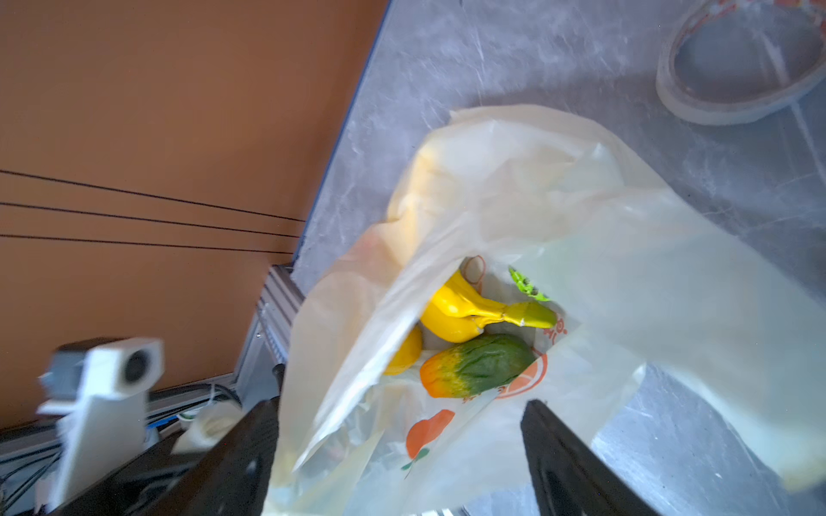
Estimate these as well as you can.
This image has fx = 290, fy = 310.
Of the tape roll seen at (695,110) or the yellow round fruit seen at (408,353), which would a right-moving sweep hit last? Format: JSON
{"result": "the tape roll"}
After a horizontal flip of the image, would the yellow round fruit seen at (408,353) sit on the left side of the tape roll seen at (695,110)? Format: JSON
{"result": "no"}
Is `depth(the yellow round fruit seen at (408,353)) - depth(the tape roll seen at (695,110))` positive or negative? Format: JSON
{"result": "positive"}
